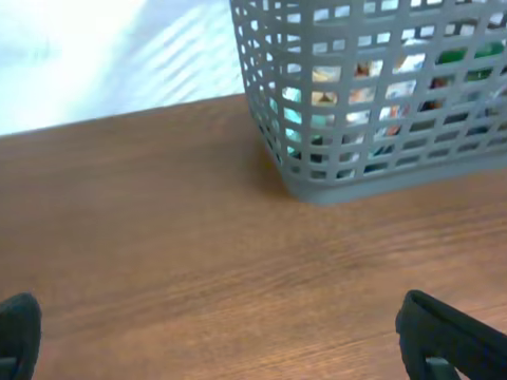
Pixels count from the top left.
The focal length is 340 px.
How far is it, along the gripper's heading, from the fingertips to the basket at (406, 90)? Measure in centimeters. 23.6
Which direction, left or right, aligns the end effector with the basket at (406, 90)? right
